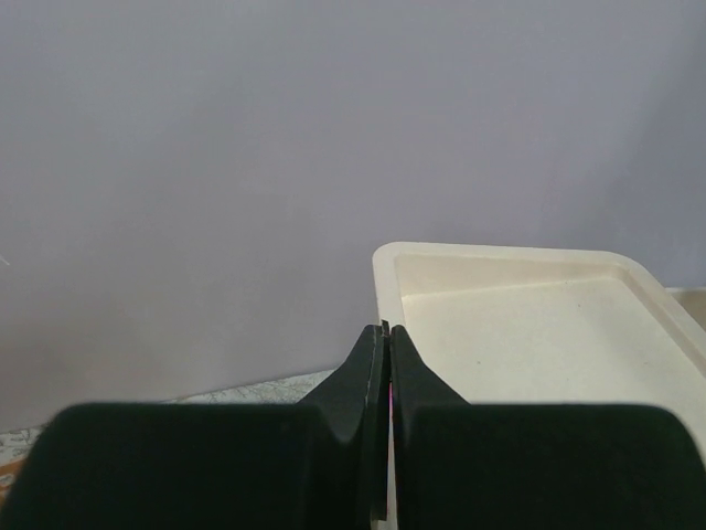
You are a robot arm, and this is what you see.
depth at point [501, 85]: 44.0 cm
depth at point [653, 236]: 57.4 cm
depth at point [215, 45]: 39.3 cm
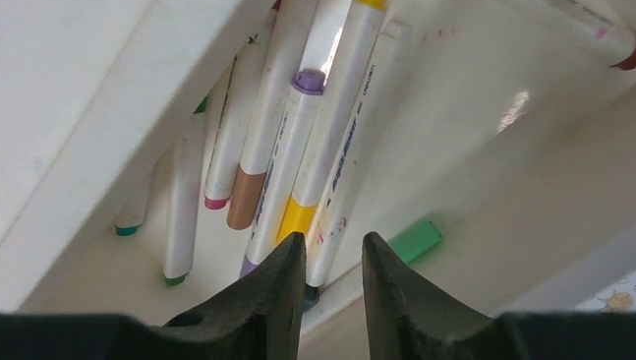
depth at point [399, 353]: 6.1 cm
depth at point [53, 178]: 12.0 cm
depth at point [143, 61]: 10.2 cm
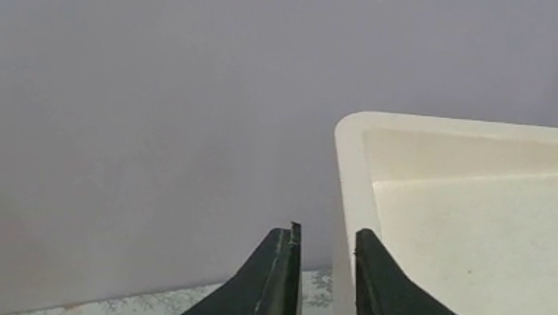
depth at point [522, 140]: 32.1 cm
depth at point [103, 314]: 61.0 cm
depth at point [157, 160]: 53.4 cm
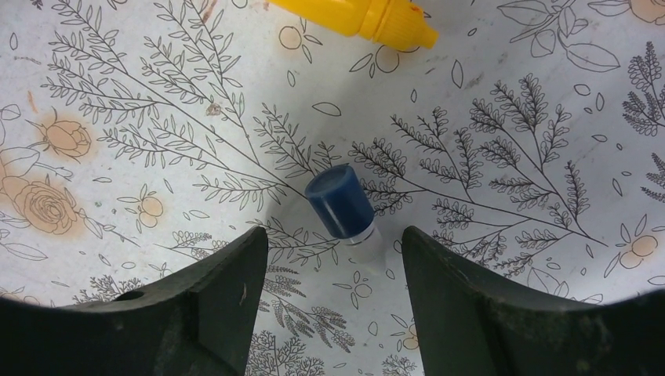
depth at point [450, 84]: 12.8 cm
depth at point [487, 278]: 8.6 cm
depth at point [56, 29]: 12.9 cm
